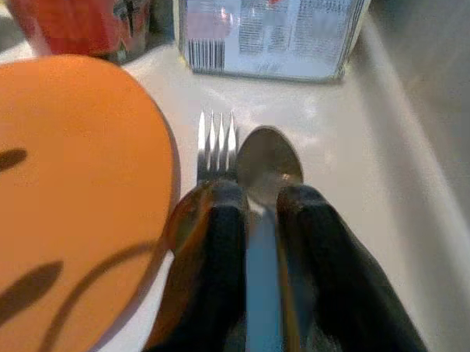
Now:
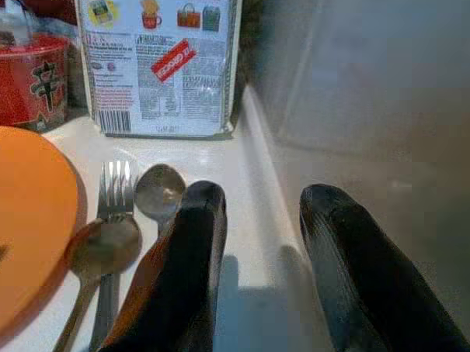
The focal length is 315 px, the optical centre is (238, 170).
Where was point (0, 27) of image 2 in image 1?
out of view
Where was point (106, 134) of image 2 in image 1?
[194, 70]
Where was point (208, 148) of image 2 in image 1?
[318, 95]
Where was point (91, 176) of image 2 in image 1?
[180, 123]
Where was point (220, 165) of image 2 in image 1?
[335, 121]
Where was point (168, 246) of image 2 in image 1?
on the gripper
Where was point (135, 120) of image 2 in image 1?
[231, 54]
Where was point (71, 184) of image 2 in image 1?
[163, 137]
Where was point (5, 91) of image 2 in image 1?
[84, 10]
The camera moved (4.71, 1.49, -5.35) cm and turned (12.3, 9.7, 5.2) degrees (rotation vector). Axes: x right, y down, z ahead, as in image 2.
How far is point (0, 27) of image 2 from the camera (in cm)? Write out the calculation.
Match in image 1: out of view, so can't triangulate
Estimated depth ≈ 32.9 cm
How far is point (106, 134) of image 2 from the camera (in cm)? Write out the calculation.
Match in image 1: (194, 70)
Lens distortion: small
Corrected for the turn = (194, 70) rotated by (-12.3, -9.7, -5.2) degrees = (135, 145)
Shift in x = 135 - 106 = 29 px
Pixels from centre = 135 - 238 = -103 px
Depth = (focal length * move right - pixels from centre * move ahead) / shift = (315 * 4.71 - (-103) * (-5.35)) / 29 = (1483.65 - 551.05) / 29 = 932.6 / 29 = 32.2 cm
